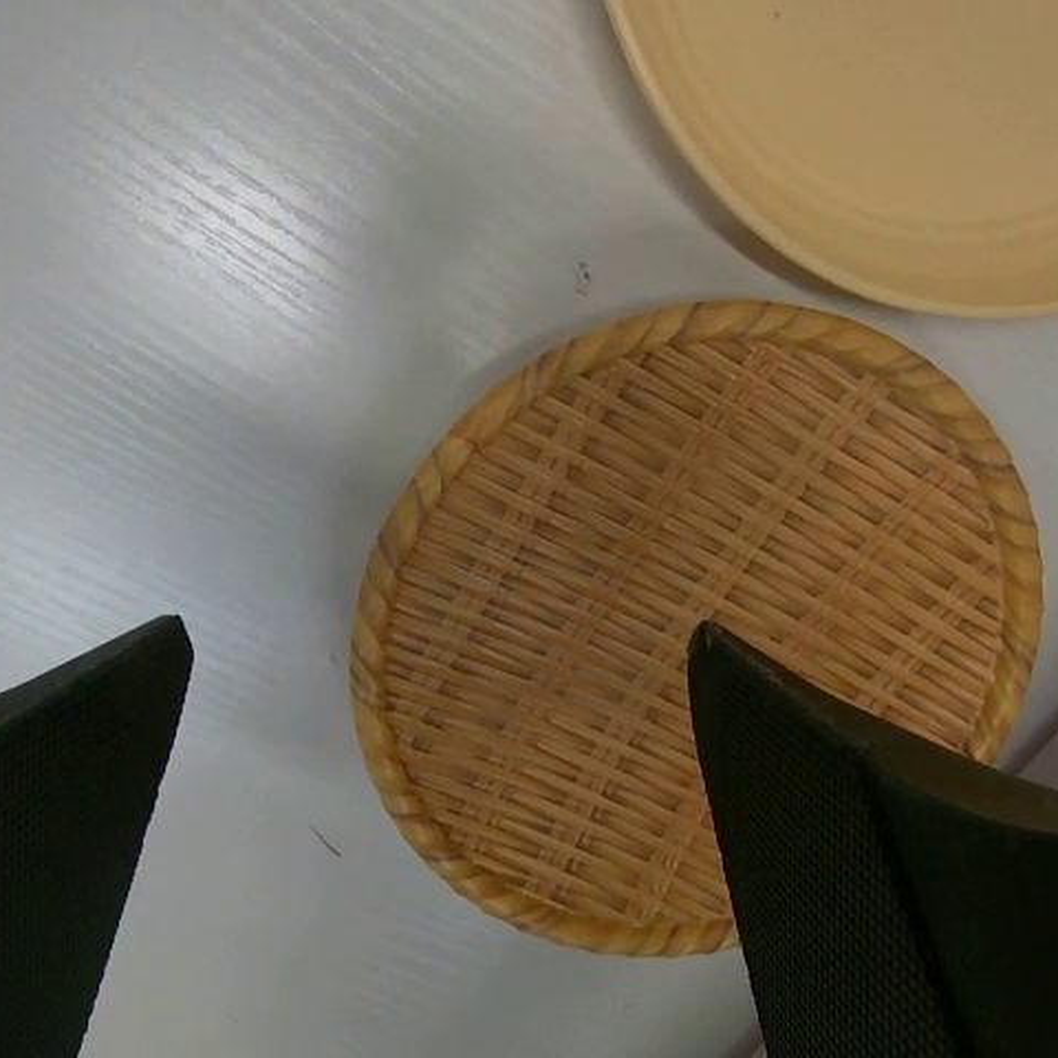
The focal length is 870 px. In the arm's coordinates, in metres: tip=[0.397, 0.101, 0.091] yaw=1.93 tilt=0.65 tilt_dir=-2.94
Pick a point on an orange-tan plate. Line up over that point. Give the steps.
Orange-tan plate: at (948, 155)
Going straight down, the gripper lands at: (415, 551)
Offset right in the picture ≈ 0.128 m
Offset up in the picture ≈ 0.092 m
Picture right, in the arm's axes = (cos(yaw), sin(yaw)) = (cos(1.93), sin(1.93)) = (-0.352, 0.936)
Picture up, in the arm's axes = (-sin(yaw), cos(yaw)) = (-0.936, -0.352)
Move = offset right * picture right + offset up * picture up = 0.128 * (-0.352, 0.936) + 0.092 * (-0.936, -0.352) = (-0.131, 0.087) m
Target = tip + move = (0.397, 0.101) + (-0.131, 0.087) = (0.266, 0.188) m
Distance to move = sqrt((-0.131)^2 + 0.087^2) = 0.157 m
Already lined up (within 0.02 m)? 0.157 >= 0.02, so no
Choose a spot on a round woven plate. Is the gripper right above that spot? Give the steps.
Round woven plate: at (763, 468)
Going straight down, the gripper lands at: (415, 551)
Offset right in the picture ≈ 0.086 m
Offset up in the picture ≈ 0.017 m
Picture right, in the arm's axes = (cos(yaw), sin(yaw)) = (cos(1.93), sin(1.93)) = (-0.352, 0.936)
Picture up, in the arm's axes = (-sin(yaw), cos(yaw)) = (-0.936, -0.352)
Move = offset right * picture right + offset up * picture up = 0.086 * (-0.352, 0.936) + 0.017 * (-0.936, -0.352) = (-0.046, 0.075) m
Target = tip + move = (0.397, 0.101) + (-0.046, 0.075) = (0.351, 0.176) m
Distance to move = sqrt((-0.046)^2 + 0.075^2) = 0.088 m
Lined up (within 0.02 m)? 0.088 >= 0.02, so no
